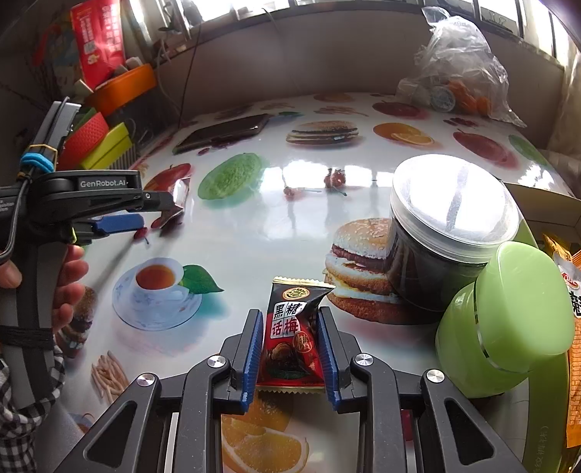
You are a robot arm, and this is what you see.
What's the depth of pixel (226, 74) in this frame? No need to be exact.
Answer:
0.46 m or so.
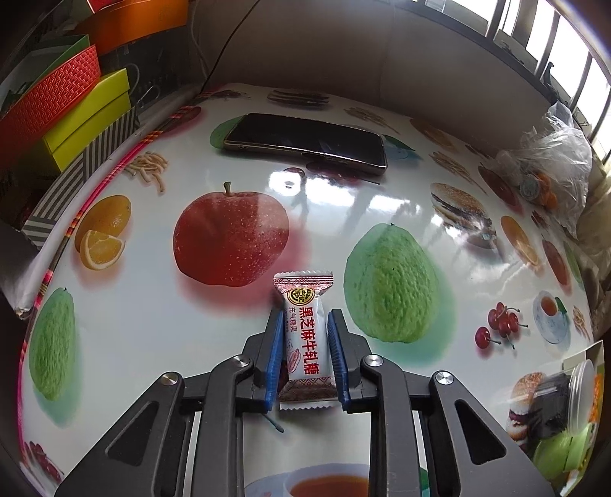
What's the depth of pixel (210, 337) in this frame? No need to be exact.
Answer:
0.12 m or so.
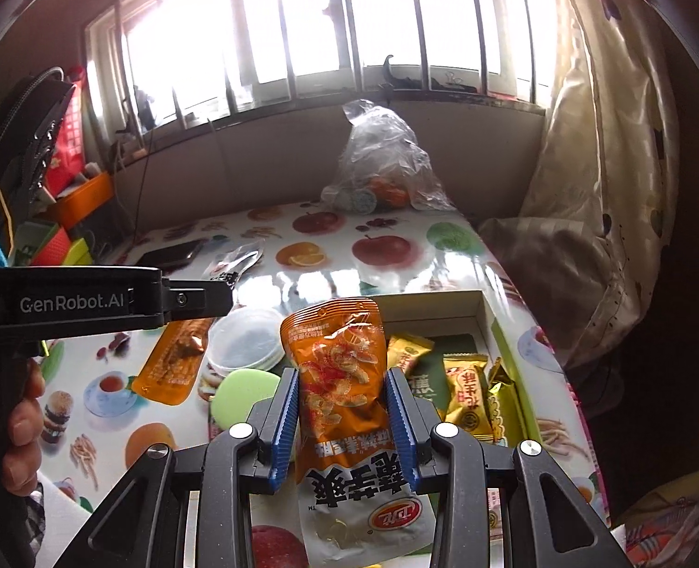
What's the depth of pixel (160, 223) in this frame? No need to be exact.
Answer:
0.61 m or so.
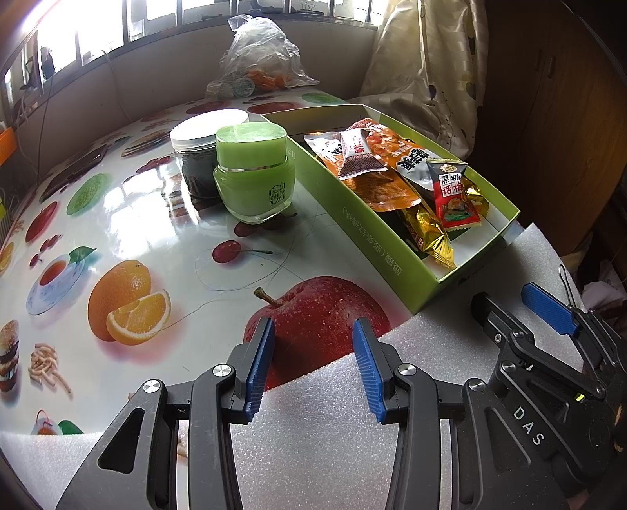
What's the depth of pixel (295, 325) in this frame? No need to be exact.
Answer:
0.13 m or so.
